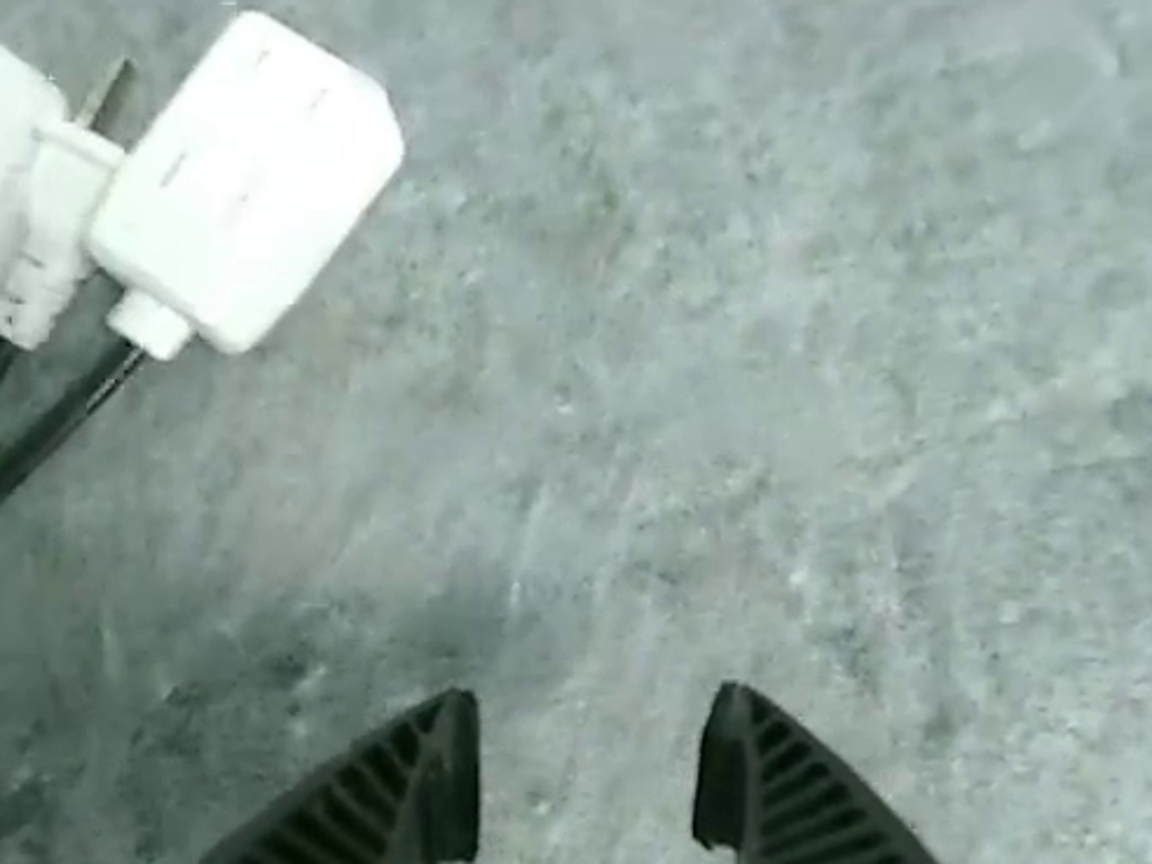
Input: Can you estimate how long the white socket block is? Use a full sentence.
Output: Tip to tip, the white socket block measures about 0.048 meters.
